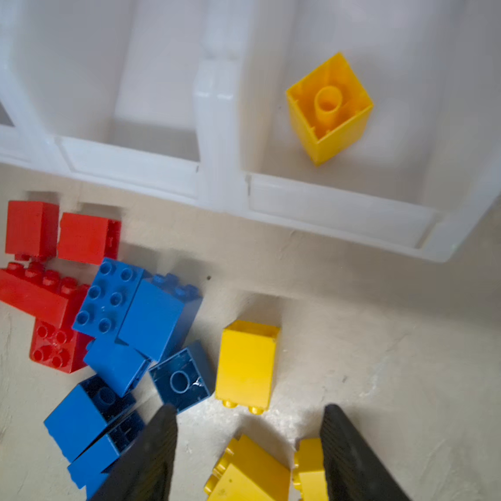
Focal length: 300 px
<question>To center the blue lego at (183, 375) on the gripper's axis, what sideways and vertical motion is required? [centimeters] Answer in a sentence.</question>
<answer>It's 4.2 centimeters left and 6.3 centimeters down in the gripper's frame.</answer>
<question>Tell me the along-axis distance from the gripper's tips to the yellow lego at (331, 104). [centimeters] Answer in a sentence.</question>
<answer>Along the gripper's pointing direction, the yellow lego at (331, 104) lies ahead of the fingertips by 10.9 centimeters.</answer>
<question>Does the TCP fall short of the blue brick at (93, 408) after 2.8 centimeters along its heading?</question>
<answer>yes</answer>
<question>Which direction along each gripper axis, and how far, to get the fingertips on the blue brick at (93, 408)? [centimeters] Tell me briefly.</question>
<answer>Go 9.9 centimeters left, 7.8 centimeters down and 6.7 centimeters forward.</answer>
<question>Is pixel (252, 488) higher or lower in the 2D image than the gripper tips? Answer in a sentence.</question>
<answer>Pixel (252, 488) is lower in the 2D image.</answer>
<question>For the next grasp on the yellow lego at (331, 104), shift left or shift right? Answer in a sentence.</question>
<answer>With the gripper as reference, the yellow lego at (331, 104) sits to the right.</answer>
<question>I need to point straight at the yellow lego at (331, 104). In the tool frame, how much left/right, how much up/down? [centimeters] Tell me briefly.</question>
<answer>It's 4.5 centimeters right and 8.5 centimeters up.</answer>
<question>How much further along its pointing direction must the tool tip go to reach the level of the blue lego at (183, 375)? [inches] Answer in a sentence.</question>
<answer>To be level with the blue lego at (183, 375), the gripper must still advance 3.1 inches.</answer>
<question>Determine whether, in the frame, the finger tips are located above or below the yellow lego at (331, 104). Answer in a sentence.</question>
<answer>In the frame, the finger tips are below the yellow lego at (331, 104).</answer>
